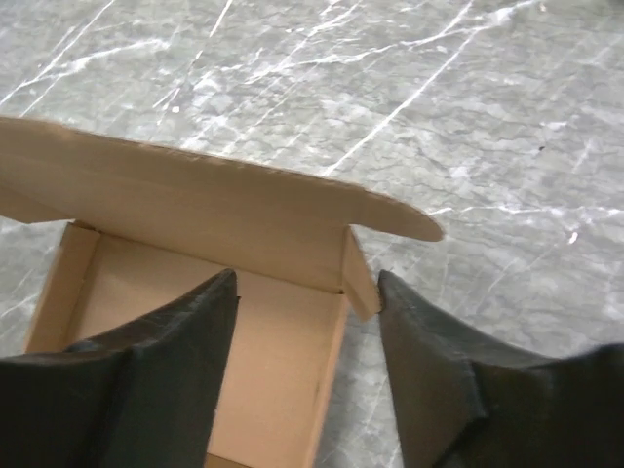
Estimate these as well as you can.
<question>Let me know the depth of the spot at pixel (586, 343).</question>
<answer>Roughly 24.4 centimeters.</answer>
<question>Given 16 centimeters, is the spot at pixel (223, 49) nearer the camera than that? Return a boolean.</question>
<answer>False</answer>
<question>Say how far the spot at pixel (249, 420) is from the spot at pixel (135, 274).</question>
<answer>Roughly 14.1 centimeters.</answer>
